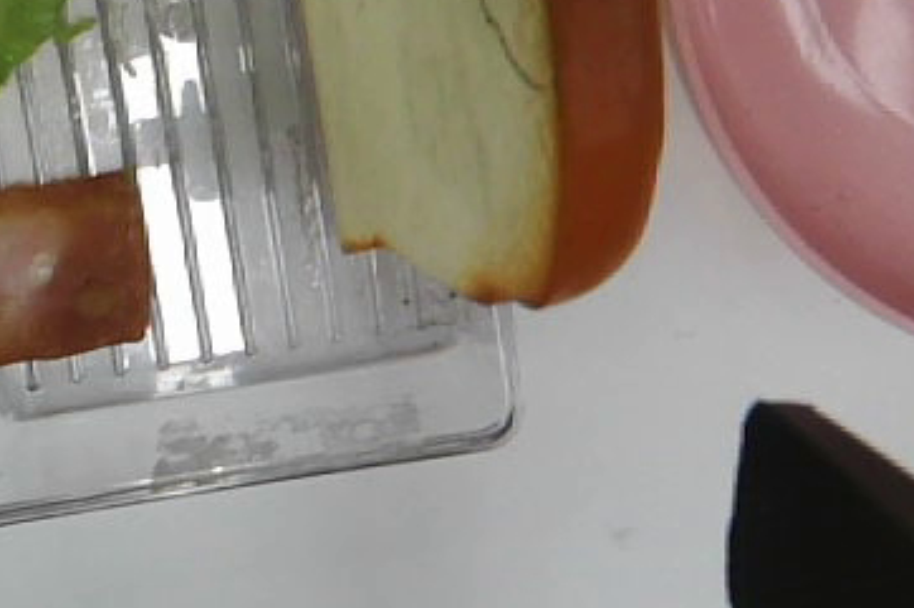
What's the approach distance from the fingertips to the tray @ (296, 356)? 17.5 cm
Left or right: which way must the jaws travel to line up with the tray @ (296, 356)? left
